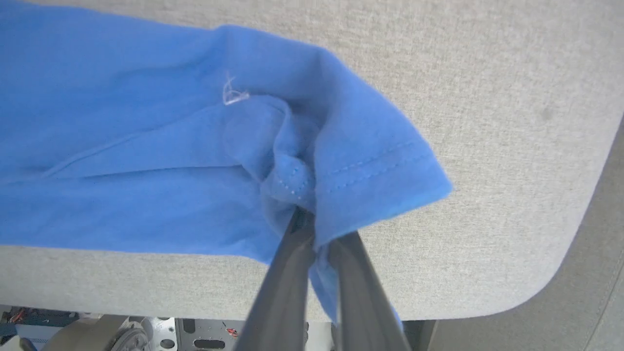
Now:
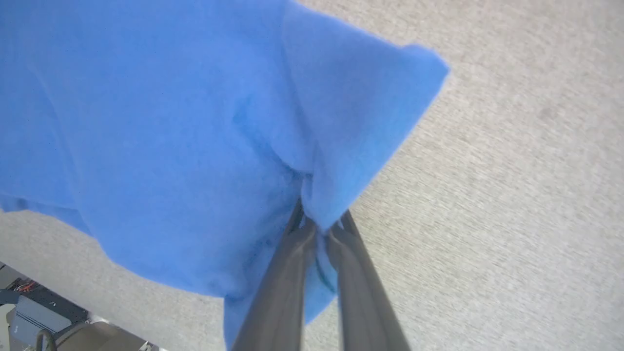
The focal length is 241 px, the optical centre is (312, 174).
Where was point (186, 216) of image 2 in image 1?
out of view
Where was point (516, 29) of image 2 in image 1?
out of view
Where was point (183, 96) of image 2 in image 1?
out of view
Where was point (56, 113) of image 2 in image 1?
out of view
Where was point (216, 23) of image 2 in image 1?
out of view
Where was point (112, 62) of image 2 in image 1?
out of view
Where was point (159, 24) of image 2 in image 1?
out of view
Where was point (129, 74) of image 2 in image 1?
out of view
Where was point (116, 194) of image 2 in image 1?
out of view
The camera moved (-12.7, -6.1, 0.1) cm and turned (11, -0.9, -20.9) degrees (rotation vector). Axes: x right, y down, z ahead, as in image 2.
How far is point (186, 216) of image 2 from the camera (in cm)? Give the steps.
Match in image 1: out of view, so can't triangulate
Depth by eye ~ 13.4 cm
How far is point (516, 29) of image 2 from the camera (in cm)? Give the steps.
Match in image 1: out of view, so can't triangulate
Depth by eye ~ 13.2 cm
